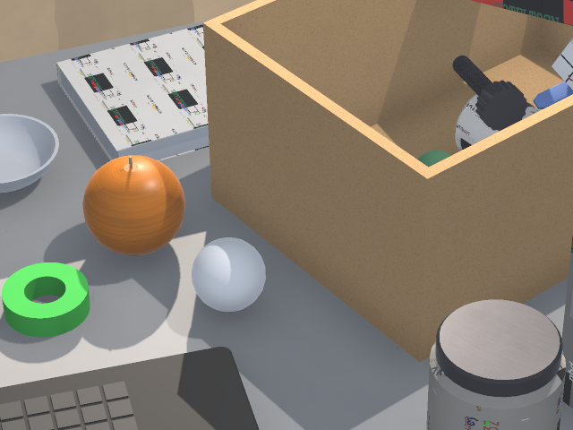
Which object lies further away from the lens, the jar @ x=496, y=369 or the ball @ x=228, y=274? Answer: the ball
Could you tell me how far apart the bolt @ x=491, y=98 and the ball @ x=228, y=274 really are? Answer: around 0.9 feet
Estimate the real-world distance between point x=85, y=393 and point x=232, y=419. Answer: around 0.4 feet
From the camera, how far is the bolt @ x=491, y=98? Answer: around 4.8 feet
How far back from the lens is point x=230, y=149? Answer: around 4.8 feet
